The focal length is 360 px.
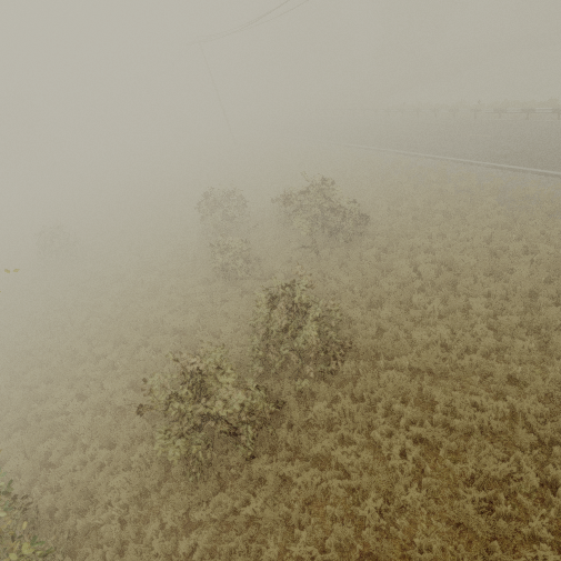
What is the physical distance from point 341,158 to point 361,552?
1007 inches

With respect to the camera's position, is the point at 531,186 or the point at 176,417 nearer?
the point at 176,417

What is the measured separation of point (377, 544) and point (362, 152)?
2599 cm

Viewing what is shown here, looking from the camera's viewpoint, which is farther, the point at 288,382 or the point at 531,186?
the point at 531,186

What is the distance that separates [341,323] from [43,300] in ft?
58.0

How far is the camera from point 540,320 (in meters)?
9.91

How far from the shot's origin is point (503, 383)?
885 cm

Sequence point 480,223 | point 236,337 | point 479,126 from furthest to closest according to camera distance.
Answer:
point 479,126 → point 480,223 → point 236,337

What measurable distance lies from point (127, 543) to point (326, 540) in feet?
15.7

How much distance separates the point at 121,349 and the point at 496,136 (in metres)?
24.6

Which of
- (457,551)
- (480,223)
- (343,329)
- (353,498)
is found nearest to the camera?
(457,551)

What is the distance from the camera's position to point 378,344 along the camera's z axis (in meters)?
11.2

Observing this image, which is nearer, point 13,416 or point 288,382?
point 288,382

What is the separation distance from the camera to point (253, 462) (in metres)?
8.95

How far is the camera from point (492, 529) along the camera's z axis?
6872 mm

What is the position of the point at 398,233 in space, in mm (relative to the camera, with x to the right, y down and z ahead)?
(5157, -2107, 15315)

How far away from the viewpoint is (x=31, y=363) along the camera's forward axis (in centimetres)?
1558

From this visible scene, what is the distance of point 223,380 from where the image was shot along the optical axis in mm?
8807
